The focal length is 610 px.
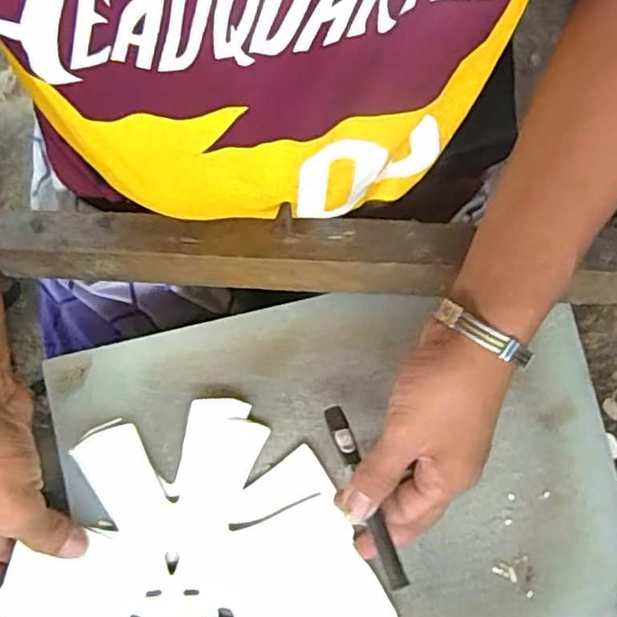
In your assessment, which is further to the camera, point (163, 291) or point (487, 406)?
point (163, 291)

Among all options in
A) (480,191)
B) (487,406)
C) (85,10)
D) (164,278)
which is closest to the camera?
(85,10)

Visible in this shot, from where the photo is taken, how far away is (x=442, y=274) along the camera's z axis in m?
0.409

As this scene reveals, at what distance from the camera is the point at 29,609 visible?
39.8cm

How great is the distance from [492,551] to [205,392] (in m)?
0.232

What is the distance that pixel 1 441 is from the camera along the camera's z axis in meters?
0.354

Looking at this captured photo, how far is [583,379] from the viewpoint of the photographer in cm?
44.5

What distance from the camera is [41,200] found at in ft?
1.693

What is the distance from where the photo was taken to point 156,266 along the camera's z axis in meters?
0.442

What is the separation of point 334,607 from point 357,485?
0.112m

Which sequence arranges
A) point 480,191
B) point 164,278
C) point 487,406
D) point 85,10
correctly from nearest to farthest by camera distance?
point 85,10, point 487,406, point 164,278, point 480,191

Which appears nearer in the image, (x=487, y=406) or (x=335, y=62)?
(x=335, y=62)

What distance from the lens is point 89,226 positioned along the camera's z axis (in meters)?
0.458

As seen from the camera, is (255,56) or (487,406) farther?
(487,406)

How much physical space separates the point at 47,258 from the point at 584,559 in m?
0.448

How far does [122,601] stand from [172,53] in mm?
342

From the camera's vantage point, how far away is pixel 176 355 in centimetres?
43.7

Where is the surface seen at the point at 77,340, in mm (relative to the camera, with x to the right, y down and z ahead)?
(-181, 24, 483)

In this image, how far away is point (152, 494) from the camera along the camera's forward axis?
1.373 ft

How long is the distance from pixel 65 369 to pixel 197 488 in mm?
124

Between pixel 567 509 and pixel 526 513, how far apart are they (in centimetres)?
3.0

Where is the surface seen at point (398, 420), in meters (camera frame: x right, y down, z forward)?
(0.050, 0.062, 0.341)

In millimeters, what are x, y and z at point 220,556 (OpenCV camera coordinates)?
(-59, 165, 413)
